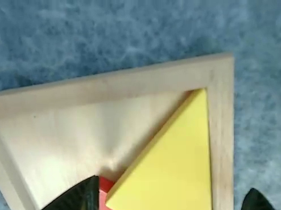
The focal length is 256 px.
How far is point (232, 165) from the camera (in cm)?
12.4
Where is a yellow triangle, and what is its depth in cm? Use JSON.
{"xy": [176, 171], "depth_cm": 11.7}
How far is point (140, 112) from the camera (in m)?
0.114
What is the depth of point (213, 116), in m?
0.105
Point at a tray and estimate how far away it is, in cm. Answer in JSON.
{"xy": [91, 85], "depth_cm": 10.6}
